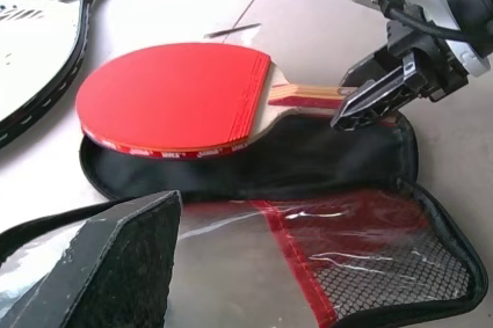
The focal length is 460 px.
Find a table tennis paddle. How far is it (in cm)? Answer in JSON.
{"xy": [189, 99], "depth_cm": 33.4}
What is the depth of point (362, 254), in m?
0.27
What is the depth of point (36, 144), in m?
0.36
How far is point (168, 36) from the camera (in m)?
0.48
